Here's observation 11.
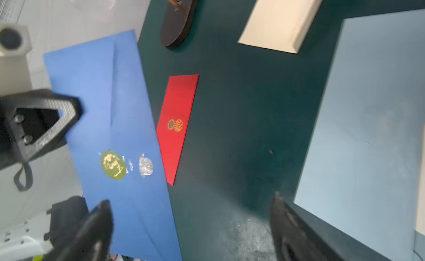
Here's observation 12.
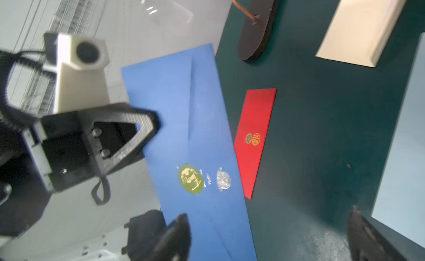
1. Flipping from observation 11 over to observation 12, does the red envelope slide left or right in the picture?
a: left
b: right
b
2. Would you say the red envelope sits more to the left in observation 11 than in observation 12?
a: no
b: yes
b
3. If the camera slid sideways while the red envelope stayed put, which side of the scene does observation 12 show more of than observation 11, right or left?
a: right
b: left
b
